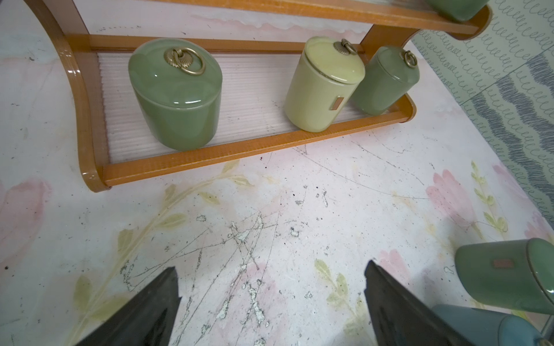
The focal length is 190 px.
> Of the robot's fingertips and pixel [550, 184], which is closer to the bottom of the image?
The robot's fingertips.
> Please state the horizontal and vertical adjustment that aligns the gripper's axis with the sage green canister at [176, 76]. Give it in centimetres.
Left: 7.7 cm, up: 7.9 cm.
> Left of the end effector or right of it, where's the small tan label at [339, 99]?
Right.
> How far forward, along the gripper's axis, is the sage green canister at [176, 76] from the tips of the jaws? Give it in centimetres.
10.7 cm.
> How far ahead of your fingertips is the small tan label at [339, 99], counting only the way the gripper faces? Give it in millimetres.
179 mm.
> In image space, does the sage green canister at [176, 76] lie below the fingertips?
No.
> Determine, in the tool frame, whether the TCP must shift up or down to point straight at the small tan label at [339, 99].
Up.
